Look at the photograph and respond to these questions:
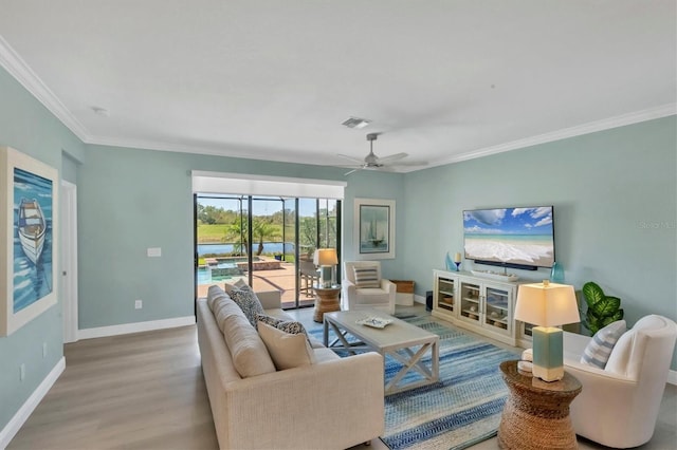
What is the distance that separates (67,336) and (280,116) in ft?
12.5

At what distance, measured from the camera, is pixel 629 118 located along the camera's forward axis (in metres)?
3.33

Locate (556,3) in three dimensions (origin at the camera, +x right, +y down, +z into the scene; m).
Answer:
(1.12, -1.13, 1.68)

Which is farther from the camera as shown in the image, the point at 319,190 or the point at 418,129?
the point at 319,190

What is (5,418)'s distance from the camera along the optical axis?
87.5 inches

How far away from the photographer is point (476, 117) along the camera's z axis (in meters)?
3.42

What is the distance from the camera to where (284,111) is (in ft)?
10.7

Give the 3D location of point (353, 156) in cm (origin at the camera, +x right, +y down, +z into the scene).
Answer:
(25, -111, 534)

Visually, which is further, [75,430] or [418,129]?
[418,129]

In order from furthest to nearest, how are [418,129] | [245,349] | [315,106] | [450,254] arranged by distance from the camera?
1. [450,254]
2. [418,129]
3. [315,106]
4. [245,349]

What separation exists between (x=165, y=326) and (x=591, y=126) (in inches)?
232

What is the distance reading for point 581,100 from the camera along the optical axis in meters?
2.97

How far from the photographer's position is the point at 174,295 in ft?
15.5

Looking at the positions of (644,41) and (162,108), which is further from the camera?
(162,108)

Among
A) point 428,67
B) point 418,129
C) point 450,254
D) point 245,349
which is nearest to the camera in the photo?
point 245,349

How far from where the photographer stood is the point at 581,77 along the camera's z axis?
2506 mm

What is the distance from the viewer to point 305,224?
577 centimetres

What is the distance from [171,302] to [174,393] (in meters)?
2.09

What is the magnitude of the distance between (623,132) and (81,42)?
478cm

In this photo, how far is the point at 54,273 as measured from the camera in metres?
3.03

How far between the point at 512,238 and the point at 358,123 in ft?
8.61

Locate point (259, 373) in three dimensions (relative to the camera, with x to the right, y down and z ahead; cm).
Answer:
(-45, 85, 188)

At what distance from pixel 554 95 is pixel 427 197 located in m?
3.19
